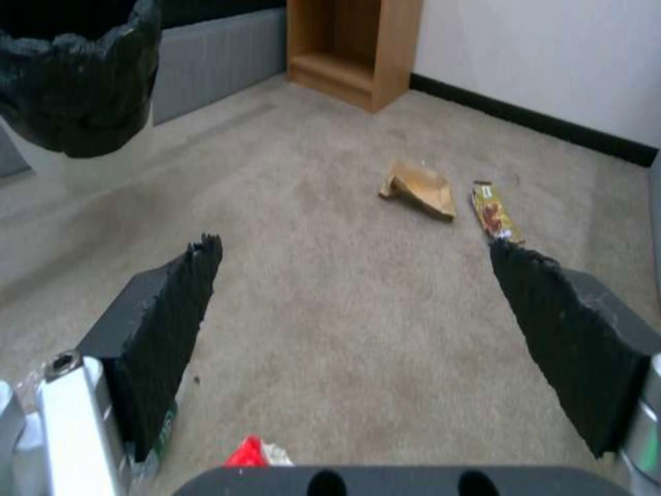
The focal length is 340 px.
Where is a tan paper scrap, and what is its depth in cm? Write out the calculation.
Pixel: (421, 189)
Endpoints: (386, 175), (453, 201)
Span in pixels = √((453 − 386)² + (201 − 175)²) = 72 px
Physical span ≈ 16.0 cm
Distance = focal length × physical span ÷ span in pixels = 340 × 16.0 ÷ 72 = 75.6 cm
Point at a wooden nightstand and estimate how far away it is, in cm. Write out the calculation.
Pixel: (351, 52)
Endpoints: (286, 56), (414, 56)
Span in pixels = 414 − 286 = 128 px
Physical span ≈ 50.8 cm
Distance = focal length × physical span ÷ span in pixels = 340 × 50.8 ÷ 128 = 134.9 cm
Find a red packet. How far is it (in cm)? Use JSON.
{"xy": [258, 452], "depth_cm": 38.7}
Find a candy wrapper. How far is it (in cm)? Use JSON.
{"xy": [493, 209], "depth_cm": 80.5}
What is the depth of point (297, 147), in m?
0.99
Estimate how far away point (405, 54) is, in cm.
128.7
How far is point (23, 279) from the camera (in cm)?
57.5
